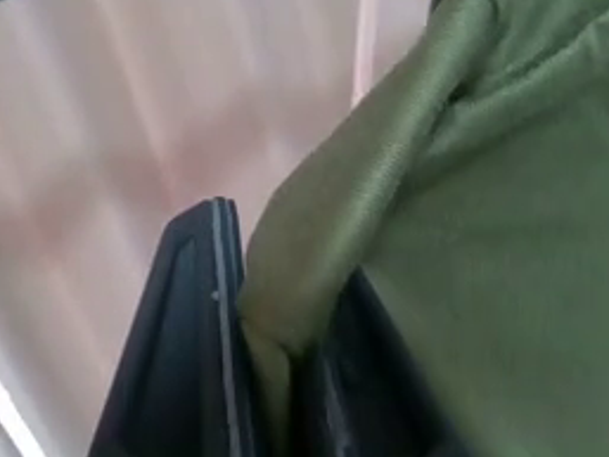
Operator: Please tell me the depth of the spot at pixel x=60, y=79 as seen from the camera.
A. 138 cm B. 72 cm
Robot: B. 72 cm
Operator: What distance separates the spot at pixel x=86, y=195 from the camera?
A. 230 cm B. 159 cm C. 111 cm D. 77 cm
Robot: D. 77 cm
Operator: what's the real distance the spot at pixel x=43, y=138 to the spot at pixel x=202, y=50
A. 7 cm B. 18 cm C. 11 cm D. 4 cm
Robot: B. 18 cm
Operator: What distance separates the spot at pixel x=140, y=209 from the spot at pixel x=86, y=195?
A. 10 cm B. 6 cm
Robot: B. 6 cm
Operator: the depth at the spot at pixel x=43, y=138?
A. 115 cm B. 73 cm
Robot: B. 73 cm
